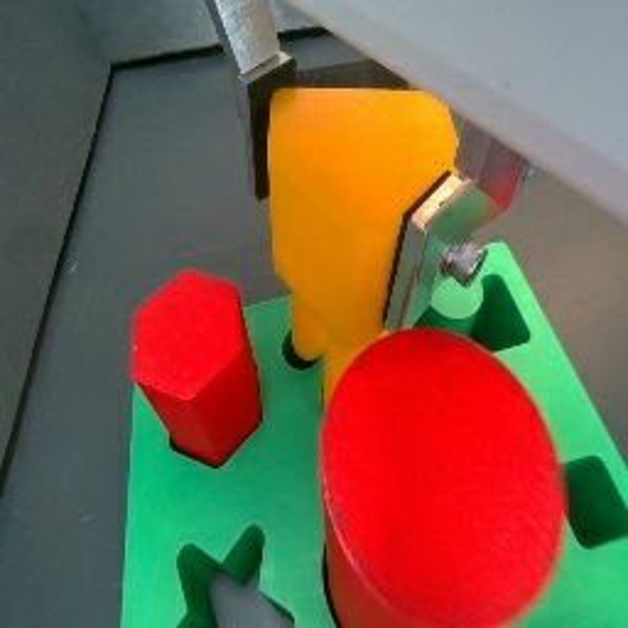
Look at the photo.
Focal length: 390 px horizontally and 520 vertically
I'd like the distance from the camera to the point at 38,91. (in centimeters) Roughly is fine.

36 centimeters or so.

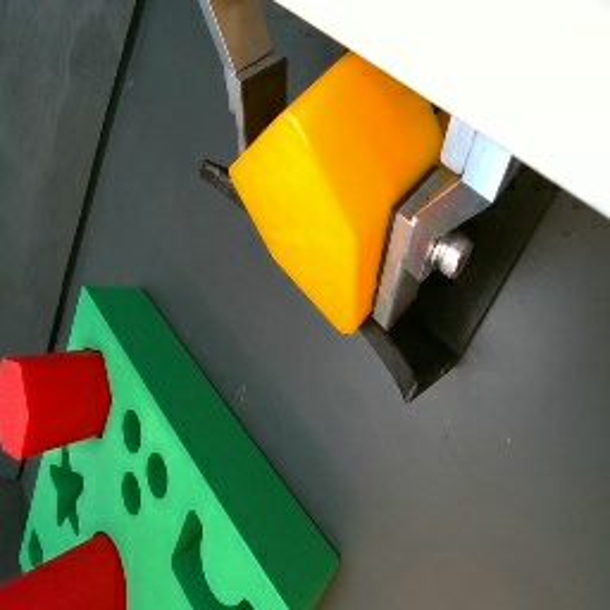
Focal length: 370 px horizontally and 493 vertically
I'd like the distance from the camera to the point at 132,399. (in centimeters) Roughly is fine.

25 centimeters or so.

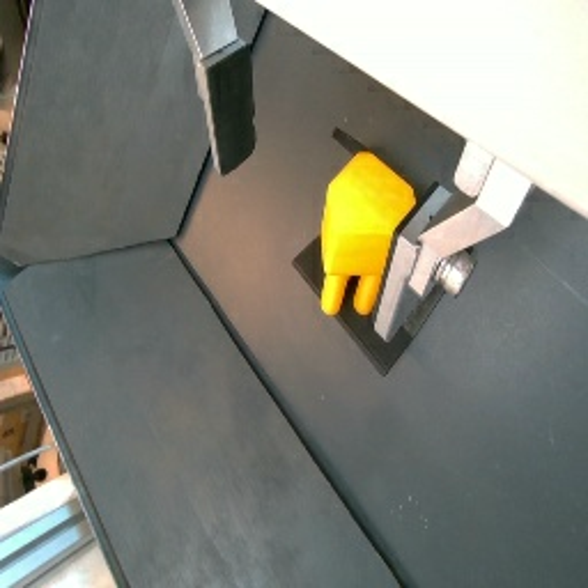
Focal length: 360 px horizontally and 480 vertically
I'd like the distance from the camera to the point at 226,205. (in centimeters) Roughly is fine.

44 centimeters or so.

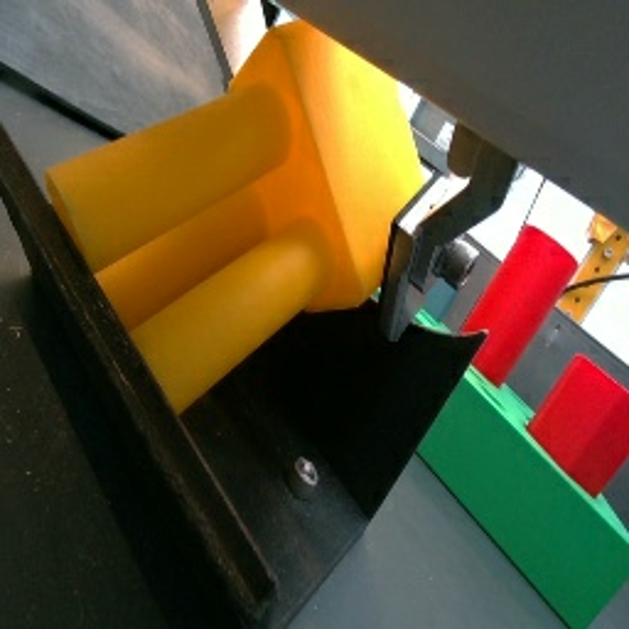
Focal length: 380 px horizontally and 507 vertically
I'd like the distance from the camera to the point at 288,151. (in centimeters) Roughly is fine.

11 centimeters or so.

